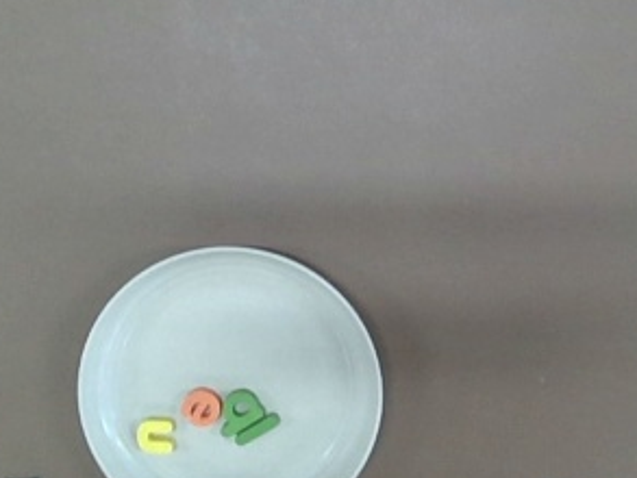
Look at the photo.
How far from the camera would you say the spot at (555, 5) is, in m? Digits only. 0.530
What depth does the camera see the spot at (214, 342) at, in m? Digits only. 0.574
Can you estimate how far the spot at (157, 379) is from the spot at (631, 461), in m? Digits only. 0.328
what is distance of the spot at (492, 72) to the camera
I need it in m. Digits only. 0.539
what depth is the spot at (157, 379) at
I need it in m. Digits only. 0.579
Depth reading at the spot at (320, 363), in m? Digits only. 0.572
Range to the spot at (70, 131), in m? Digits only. 0.561
